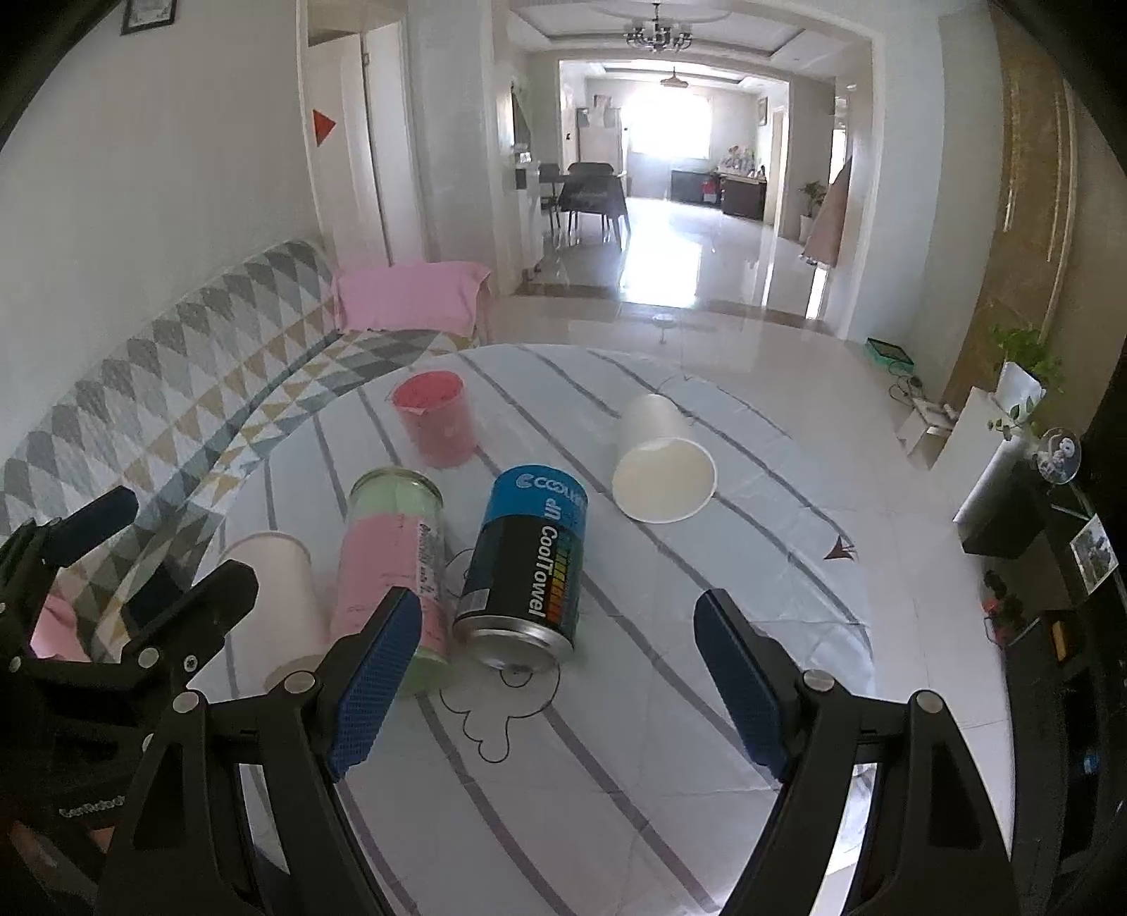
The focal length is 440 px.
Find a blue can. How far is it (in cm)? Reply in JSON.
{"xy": [518, 609], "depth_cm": 19.7}
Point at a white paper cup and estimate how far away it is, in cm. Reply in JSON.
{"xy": [663, 475], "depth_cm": 28.4}
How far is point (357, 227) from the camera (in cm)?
213.4
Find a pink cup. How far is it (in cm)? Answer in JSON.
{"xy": [432, 402], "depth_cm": 33.5}
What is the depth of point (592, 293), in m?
2.63
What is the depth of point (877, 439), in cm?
146.2
